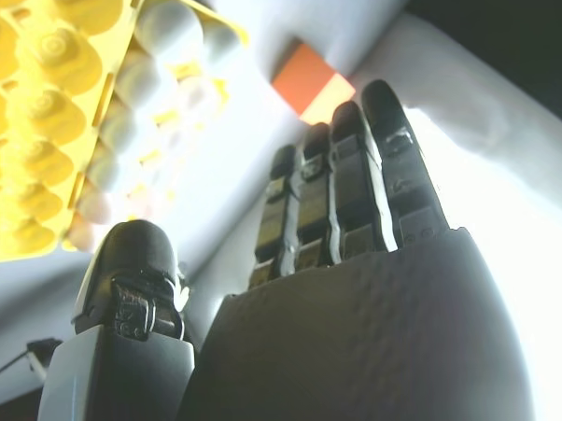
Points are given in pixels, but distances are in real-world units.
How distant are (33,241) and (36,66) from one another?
0.454ft

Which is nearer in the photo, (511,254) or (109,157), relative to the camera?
(109,157)

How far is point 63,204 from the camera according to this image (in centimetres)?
21.7

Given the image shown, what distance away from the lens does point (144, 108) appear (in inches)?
7.59

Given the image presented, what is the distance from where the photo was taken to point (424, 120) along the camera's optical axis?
0.49m

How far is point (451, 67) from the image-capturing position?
46.3cm

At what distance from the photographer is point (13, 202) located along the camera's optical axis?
0.643 feet

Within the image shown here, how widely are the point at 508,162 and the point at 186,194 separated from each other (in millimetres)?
462

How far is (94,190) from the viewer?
0.23 meters

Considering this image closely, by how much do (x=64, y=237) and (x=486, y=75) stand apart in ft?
1.87

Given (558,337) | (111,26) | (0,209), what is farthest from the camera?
(558,337)

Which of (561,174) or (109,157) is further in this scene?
(561,174)

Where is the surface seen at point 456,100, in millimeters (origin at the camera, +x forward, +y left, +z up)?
(459, -274, 172)

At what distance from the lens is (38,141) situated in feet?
0.58

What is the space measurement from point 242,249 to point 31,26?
511 millimetres

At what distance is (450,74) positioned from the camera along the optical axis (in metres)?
0.46

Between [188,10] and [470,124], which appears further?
[470,124]

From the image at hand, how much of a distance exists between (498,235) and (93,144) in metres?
0.52

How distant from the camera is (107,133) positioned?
0.20 metres

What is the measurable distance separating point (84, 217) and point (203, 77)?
0.14 metres

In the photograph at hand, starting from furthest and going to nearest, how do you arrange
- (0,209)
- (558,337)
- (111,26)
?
(558,337)
(0,209)
(111,26)

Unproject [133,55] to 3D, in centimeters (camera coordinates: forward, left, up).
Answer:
(18.3, 8.6, 9.1)

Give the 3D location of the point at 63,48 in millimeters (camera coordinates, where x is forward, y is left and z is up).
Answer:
(148, 103, 77)
